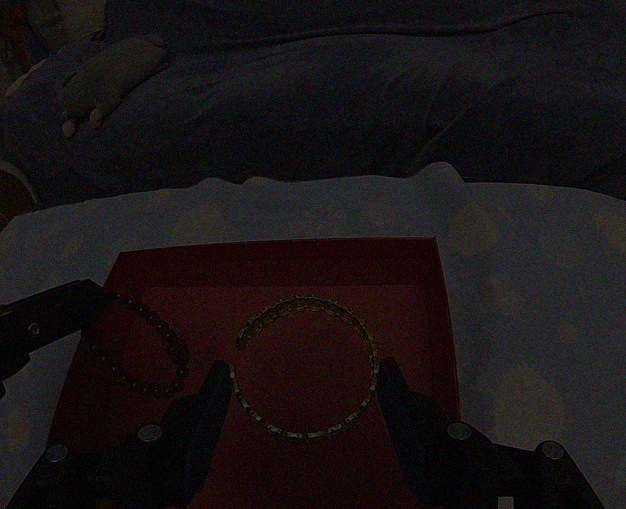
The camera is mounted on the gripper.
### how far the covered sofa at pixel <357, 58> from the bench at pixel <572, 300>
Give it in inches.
28 inches

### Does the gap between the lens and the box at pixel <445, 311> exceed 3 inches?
yes

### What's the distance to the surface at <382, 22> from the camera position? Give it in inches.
32 inches

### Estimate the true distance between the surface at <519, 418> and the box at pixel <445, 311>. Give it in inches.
3 inches

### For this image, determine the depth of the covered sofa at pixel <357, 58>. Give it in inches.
27 inches

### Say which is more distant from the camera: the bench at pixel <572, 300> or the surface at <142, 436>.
the bench at pixel <572, 300>

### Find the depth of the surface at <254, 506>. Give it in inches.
6 inches

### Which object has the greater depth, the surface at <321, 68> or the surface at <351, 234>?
the surface at <321, 68>

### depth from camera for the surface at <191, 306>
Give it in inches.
10 inches

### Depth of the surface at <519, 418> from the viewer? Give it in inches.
6 inches

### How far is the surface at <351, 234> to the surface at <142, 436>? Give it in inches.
9 inches

